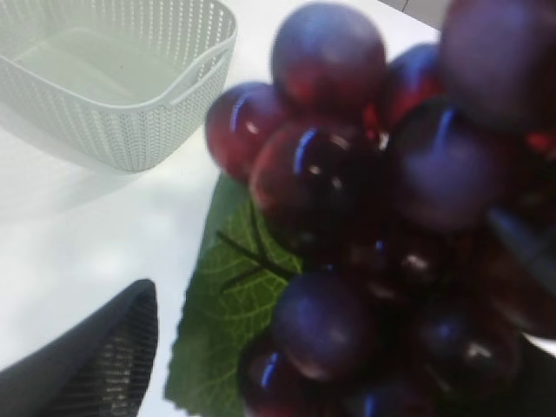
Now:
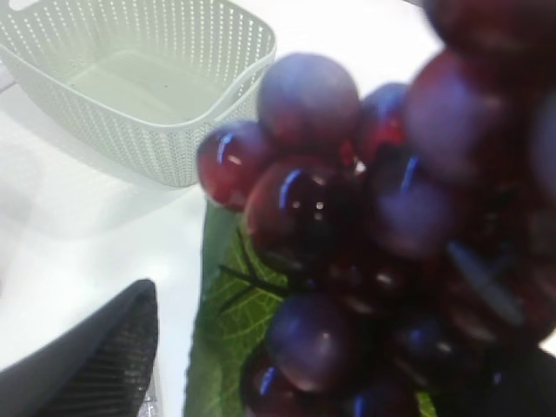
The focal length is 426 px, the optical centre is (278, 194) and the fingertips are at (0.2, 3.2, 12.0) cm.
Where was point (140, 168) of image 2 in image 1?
[90, 150]
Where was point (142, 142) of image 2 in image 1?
[92, 123]
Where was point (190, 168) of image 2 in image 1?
[143, 152]
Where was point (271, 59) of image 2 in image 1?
[232, 43]
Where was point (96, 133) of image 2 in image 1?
[43, 112]
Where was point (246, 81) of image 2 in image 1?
[205, 64]
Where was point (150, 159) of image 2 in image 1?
[101, 141]
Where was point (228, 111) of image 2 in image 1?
[184, 95]
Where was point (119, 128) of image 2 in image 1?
[67, 107]
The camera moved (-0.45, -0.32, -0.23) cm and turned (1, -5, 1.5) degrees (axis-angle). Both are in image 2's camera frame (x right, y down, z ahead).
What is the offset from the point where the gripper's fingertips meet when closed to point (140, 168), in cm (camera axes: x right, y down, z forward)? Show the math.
Same point in image 1: (90, 150)
Lens distortion: small
Corrected for the turn = (90, 150) rotated by (-1, 5, -1.5) degrees = (132, 163)
Shift in x = 132 − 140 = -8 px, too small to triangulate
Estimated depth ≈ 34.3 cm
Right of the camera = (x − centre x) × depth ÷ focal length = (140 − 278) × 34.3 ÷ 426 = -11.1 cm
Down from the camera = (y − centre y) × depth ÷ focal length = (168 − 194) × 34.3 ÷ 426 = -2.1 cm
From the fingertips = (right, down, depth) − fingertips = (-11.1, -2.1, 34.3) − (0.2, 3.2, 12.0) = (-11.3, -5.3, 22.3) cm
Between the fingers? no
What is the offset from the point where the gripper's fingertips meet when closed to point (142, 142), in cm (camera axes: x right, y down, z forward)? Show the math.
Same point in image 1: (92, 123)
Lens distortion: small
Corrected for the turn = (92, 123) rotated by (-1, 5, -1.5) degrees = (134, 137)
Shift in x = 134 − 142 = -8 px, too small to triangulate
Estimated depth ≈ 30.0 cm
Right of the camera = (x − centre x) × depth ÷ focal length = (142 − 278) × 30.0 ÷ 426 = -9.6 cm
Down from the camera = (y − centre y) × depth ÷ focal length = (142 − 194) × 30.0 ÷ 426 = -3.7 cm
From the fingertips = (right, down, depth) − fingertips = (-9.6, -3.7, 30.0) − (0.2, 3.2, 12.0) = (-9.8, -6.9, 18.0) cm
Between the fingers? no
